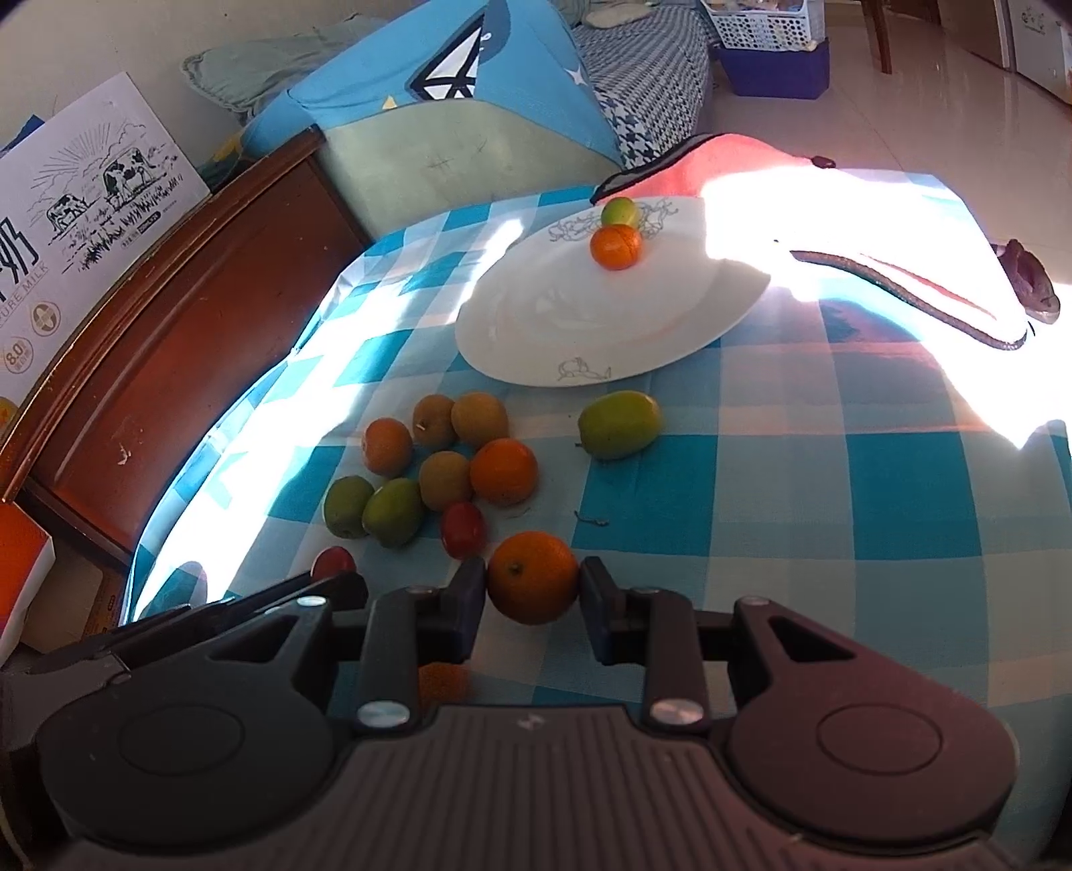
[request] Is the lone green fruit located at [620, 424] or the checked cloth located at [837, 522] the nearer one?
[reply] the checked cloth
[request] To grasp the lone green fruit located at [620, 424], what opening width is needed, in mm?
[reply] ~36 millimeters
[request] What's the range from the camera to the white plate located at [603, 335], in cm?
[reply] ~27.0 centimeters
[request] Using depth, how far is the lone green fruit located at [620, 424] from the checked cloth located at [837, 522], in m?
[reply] ~0.098 meters
